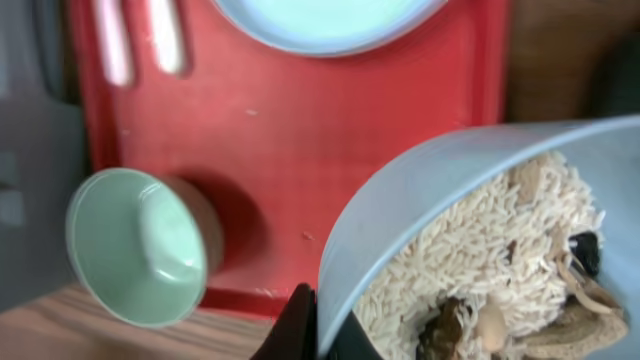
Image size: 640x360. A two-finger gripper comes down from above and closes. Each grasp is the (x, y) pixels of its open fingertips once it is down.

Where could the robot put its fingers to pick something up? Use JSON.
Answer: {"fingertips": [[187, 265], [194, 329]]}

